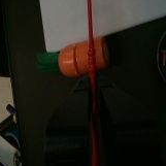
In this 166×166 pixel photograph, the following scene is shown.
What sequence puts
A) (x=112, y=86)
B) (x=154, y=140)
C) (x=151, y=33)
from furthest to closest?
(x=151, y=33), (x=112, y=86), (x=154, y=140)

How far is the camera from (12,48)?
0.350 meters

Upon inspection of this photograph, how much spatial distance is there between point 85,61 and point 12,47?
204 mm

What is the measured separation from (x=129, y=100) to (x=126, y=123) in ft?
0.061

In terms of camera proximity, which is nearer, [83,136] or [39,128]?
[83,136]

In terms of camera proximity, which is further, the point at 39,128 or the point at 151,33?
the point at 39,128

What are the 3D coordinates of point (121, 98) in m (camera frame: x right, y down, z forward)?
(0.022, 0.007, 0.095)

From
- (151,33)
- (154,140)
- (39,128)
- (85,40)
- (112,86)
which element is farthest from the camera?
(39,128)

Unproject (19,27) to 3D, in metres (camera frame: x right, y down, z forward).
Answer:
(-0.135, -0.088, 0.333)

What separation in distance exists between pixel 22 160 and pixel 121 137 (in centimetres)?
34.1

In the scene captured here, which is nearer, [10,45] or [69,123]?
[69,123]

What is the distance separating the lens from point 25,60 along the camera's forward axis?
1.093ft

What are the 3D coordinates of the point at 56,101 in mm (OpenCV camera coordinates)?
(-49, 25, 302)

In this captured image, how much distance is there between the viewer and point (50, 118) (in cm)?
31.3

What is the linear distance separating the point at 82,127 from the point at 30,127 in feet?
0.961

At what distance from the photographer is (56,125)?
7.9cm

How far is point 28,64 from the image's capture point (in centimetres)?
32.9

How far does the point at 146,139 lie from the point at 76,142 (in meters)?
0.031

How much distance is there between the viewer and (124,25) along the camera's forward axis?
8.90 inches

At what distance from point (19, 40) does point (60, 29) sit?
0.111 m

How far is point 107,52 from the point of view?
220mm

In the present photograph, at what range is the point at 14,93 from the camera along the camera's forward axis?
36.0 centimetres

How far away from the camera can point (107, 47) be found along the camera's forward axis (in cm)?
24.1
